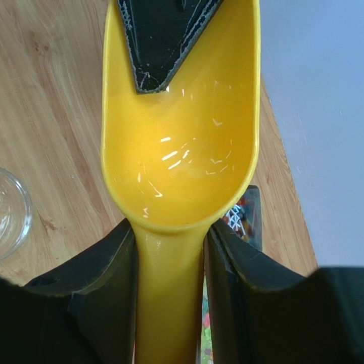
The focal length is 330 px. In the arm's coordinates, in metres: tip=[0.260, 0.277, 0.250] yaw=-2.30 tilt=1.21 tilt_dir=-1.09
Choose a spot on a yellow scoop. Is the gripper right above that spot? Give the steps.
Yellow scoop: at (180, 144)
Going straight down, the gripper lands at: (14, 231)
Gap right in the image ≈ -0.013 m (measured in the arm's xy plane; from this camera angle, the point appears right of the landing spot)
Gap up in the image ≈ 0.028 m
Image right, in the arm's axes = (cos(yaw), sin(yaw)) = (cos(-2.30), sin(-2.30)) = (-0.666, -0.746)
Image up, in the arm's axes = (-sin(yaw), cos(yaw)) = (0.746, -0.666)
Move = gap right × image right + gap up × image up = -0.013 × (-0.666, -0.746) + 0.028 × (0.746, -0.666) = (0.030, -0.009) m
New position = tip + move = (0.260, 0.277) + (0.030, -0.009) = (0.290, 0.268) m
Length of the move = √(0.030² + (-0.009)²) = 0.031 m
Lined up (within 0.02 m)? 0.031 ≥ 0.02, so no
